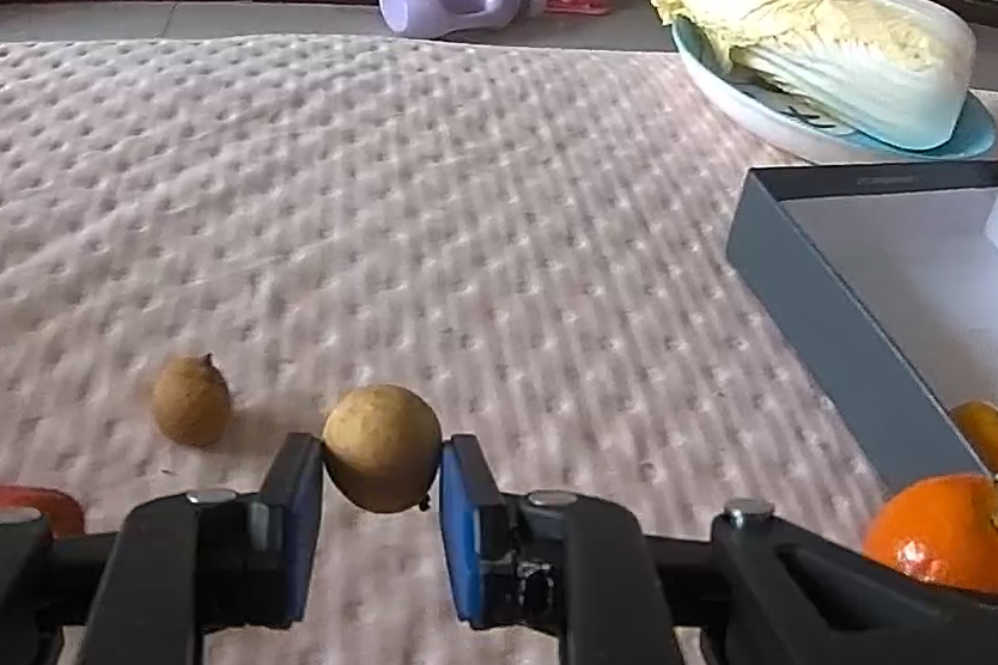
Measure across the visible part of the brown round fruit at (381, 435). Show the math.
True size ≈ 2.3 cm
Opposite edges: (381, 385), (381, 512)
Apparent size = 512 - 385 = 127 px
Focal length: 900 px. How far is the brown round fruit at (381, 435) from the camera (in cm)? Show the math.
Distance from the camera = focal length · true size / apparent size = 900 · 2.3 / 127 = 16.3 cm
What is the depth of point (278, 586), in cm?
10.6
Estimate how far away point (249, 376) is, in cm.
28.8
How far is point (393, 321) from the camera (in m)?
0.314
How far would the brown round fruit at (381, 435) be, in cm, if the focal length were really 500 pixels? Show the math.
Distance from the camera = focal length · true size / apparent size = 500 · 2.3 / 127 = 9.1 cm
